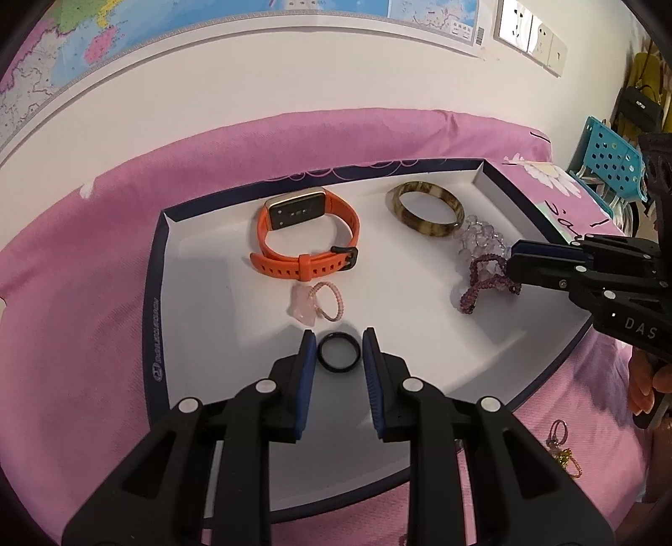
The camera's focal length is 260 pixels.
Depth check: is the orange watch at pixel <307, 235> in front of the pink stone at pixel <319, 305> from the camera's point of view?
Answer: nope
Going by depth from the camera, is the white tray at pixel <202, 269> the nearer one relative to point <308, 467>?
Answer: nope
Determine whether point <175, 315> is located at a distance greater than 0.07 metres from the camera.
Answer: yep
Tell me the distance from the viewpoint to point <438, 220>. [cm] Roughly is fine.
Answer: 20 centimetres
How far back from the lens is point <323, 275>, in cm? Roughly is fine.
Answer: 15 centimetres
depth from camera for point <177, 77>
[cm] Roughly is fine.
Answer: 15 centimetres
